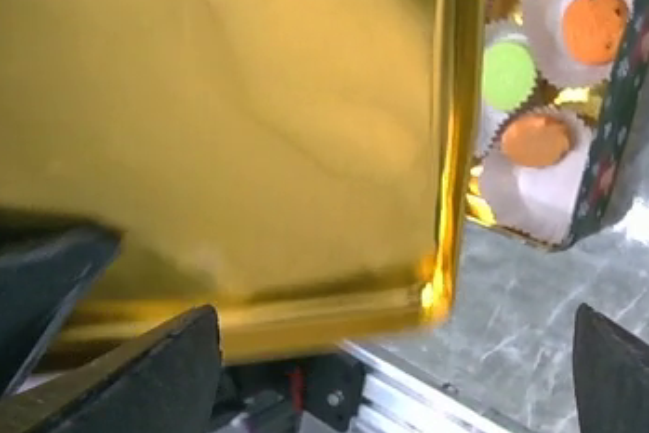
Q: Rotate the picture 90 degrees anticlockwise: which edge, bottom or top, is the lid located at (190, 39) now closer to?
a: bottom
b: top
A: a
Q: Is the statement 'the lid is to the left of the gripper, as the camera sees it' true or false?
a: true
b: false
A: a
